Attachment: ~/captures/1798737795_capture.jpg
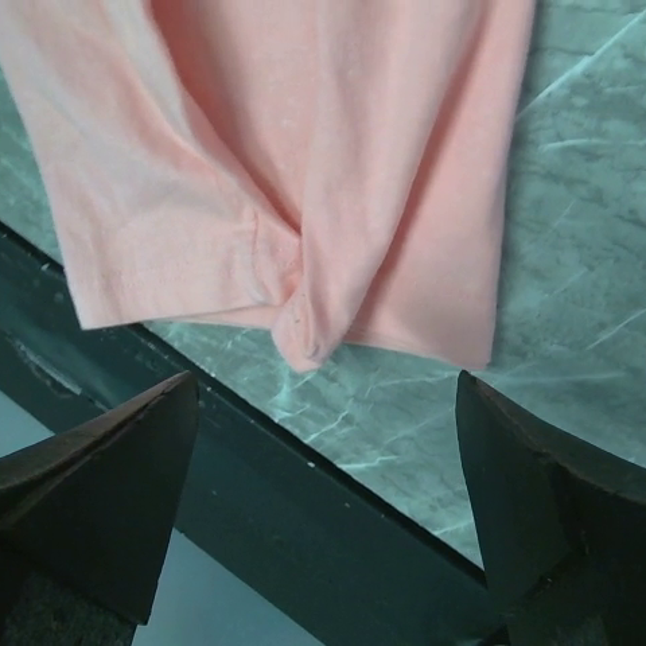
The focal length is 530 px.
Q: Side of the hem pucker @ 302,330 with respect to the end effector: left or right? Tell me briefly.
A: Easy: left.
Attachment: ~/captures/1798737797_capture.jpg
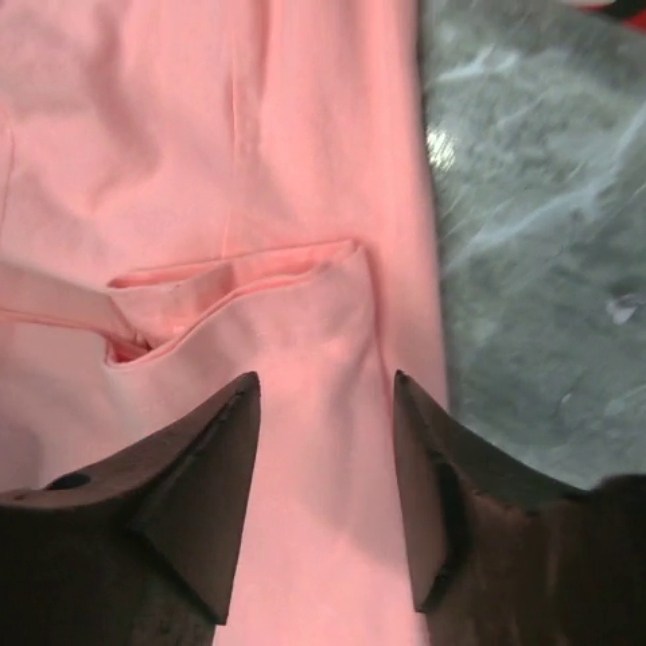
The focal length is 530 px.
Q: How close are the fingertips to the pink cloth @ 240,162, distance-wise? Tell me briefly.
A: Roughly 9.1 centimeters.
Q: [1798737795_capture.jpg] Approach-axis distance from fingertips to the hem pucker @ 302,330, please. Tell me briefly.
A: 4.6 centimeters along the approach axis.
